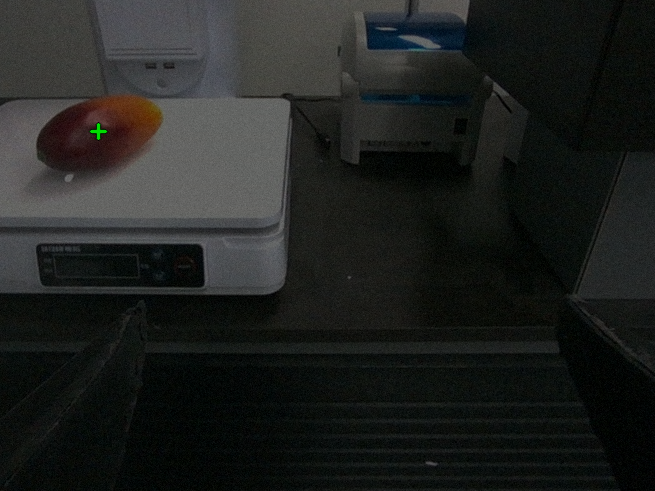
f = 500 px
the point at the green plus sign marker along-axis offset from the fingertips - 316 mm
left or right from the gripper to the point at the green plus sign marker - Left
